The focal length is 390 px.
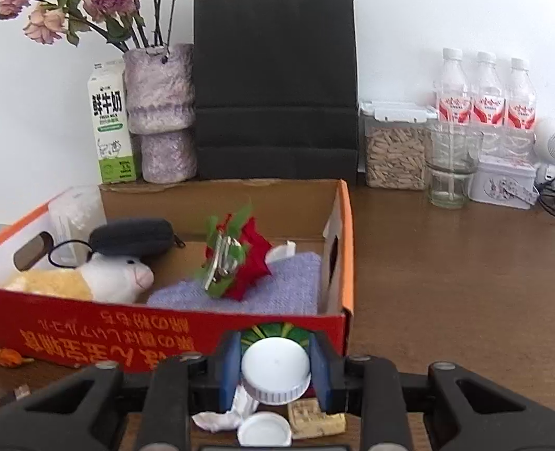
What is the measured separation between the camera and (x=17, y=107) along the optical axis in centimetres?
80.5

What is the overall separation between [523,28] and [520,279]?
1.566 ft

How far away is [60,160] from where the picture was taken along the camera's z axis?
2.747 feet

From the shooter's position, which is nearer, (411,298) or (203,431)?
(203,431)

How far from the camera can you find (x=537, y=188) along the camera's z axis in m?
0.556

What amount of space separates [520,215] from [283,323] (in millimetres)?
457

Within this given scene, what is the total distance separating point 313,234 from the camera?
43.2cm

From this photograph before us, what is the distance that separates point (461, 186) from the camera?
1.655ft

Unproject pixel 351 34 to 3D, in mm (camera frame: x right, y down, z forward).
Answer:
(104, -270, 498)

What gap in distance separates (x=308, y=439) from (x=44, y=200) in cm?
96.4

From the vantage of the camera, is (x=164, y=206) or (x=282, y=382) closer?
(x=282, y=382)

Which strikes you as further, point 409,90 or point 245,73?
point 409,90

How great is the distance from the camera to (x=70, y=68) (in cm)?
73.7

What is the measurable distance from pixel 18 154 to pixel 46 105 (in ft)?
0.604

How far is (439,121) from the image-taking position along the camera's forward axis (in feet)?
1.748

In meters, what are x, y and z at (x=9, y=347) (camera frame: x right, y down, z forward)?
(-0.225, 0.099, 0.259)

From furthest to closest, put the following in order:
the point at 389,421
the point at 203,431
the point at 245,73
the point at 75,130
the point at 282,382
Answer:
the point at 75,130 > the point at 245,73 > the point at 203,431 > the point at 282,382 > the point at 389,421

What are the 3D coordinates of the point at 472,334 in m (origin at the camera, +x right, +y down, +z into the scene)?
(0.155, 0.085, 0.274)

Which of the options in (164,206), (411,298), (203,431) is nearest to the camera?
(203,431)

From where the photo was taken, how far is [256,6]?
0.529 metres

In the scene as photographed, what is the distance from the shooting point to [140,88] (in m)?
0.595

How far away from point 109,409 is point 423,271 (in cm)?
34.7

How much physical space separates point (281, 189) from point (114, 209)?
0.210 metres
